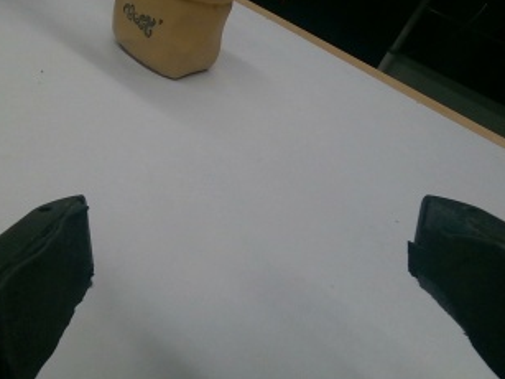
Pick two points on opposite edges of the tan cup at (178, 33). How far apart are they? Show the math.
True size ≈ 8.1 cm
Edges: (114, 33), (221, 33)
Size in pixels = 221 − 114 = 107 px
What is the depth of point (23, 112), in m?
0.196
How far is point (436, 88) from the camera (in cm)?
147.0
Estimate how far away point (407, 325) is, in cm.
16.8
